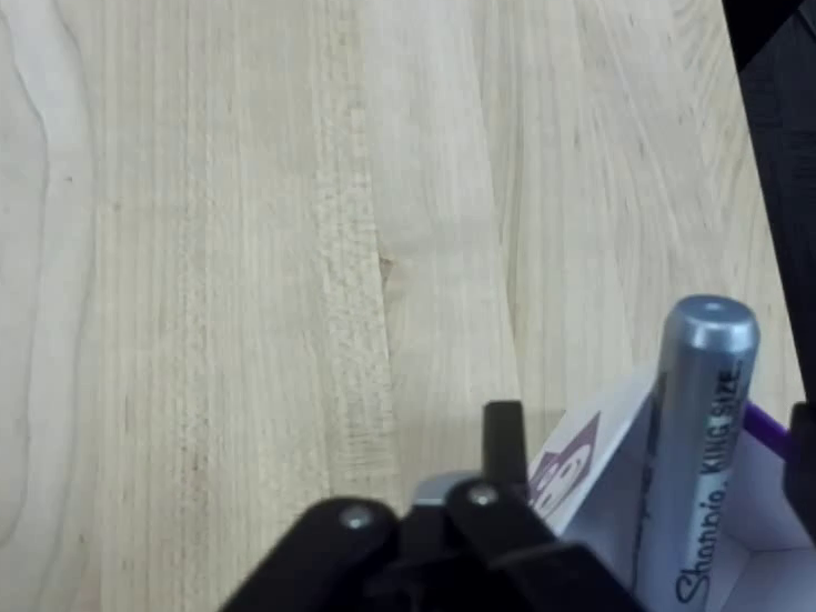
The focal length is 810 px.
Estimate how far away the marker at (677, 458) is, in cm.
18.6
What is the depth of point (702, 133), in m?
0.314
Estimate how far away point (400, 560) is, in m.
0.116
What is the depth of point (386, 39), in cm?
28.8
